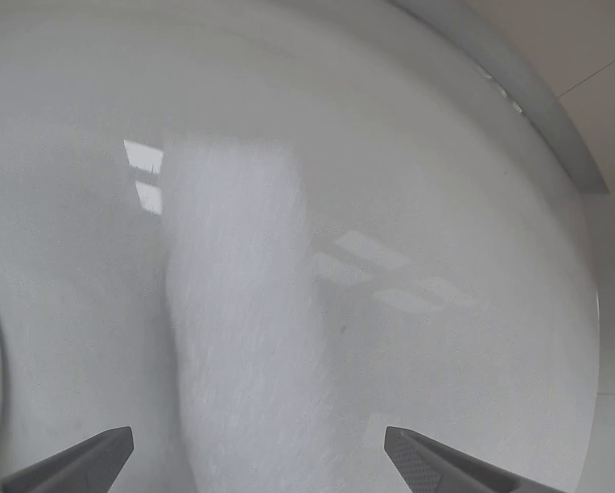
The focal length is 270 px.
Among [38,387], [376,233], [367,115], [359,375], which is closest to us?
[38,387]

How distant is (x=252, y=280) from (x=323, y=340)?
0.199ft

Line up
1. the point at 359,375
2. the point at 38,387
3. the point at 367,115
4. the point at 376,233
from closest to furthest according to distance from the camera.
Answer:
1. the point at 38,387
2. the point at 359,375
3. the point at 376,233
4. the point at 367,115

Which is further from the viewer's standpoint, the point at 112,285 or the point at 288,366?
the point at 288,366

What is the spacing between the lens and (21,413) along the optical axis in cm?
7.4

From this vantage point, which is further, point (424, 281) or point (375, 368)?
point (424, 281)

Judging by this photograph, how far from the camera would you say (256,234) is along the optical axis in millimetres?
172

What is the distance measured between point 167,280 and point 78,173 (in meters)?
0.10

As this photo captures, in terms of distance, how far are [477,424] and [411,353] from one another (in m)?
0.13

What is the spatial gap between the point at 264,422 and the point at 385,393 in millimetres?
93

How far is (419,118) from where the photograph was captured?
315 mm

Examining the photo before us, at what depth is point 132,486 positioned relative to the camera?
8.8cm

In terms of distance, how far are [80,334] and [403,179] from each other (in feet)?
0.93

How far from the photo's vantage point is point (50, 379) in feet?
0.29

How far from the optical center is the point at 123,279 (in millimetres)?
128

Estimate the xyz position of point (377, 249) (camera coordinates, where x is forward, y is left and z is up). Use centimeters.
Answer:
(21.2, -5.5, -0.2)

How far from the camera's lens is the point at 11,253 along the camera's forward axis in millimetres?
100

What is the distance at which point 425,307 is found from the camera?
8.56 inches

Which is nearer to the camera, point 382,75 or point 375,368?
point 375,368

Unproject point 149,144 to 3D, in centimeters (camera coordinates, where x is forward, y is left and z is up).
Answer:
(16.2, 10.5, 7.5)

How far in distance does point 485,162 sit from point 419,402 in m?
0.35

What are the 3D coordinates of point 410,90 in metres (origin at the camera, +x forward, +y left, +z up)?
(0.334, -0.139, 0.207)

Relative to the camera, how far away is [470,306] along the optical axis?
248 mm
